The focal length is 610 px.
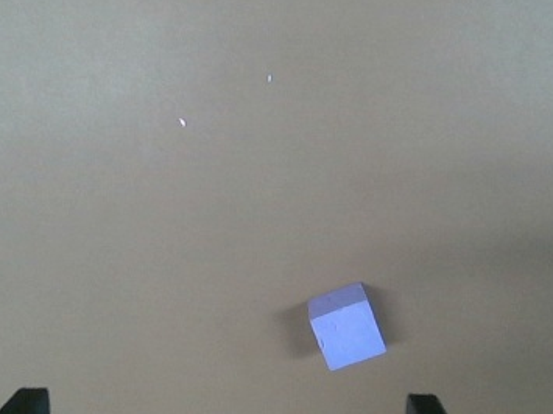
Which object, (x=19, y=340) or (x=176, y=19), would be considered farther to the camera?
(x=19, y=340)

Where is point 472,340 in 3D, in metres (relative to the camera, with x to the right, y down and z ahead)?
(0.214, 0.145, 0.663)

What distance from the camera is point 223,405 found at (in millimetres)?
676

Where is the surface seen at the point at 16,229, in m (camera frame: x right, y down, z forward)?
(-0.279, 0.024, 0.641)

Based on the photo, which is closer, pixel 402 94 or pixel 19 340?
pixel 402 94

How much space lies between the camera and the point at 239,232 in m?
0.64

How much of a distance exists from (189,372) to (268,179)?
0.763ft

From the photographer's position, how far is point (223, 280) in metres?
0.65

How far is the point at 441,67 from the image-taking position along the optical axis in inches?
24.19

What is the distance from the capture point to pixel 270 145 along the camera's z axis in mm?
627

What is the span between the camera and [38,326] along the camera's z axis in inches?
25.96

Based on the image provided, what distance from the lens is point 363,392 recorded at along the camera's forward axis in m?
0.67

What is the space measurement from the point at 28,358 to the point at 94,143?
0.25 m

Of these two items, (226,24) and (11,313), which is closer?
(226,24)

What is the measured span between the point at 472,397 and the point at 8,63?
614 mm

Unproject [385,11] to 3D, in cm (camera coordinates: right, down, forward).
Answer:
(10.9, -19.7, 60.5)

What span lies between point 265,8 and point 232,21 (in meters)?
0.04

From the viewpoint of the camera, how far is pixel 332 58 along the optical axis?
0.61 meters

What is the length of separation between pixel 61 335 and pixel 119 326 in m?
0.07

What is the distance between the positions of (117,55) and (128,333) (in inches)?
11.75

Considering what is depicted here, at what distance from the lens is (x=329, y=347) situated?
60.1 centimetres
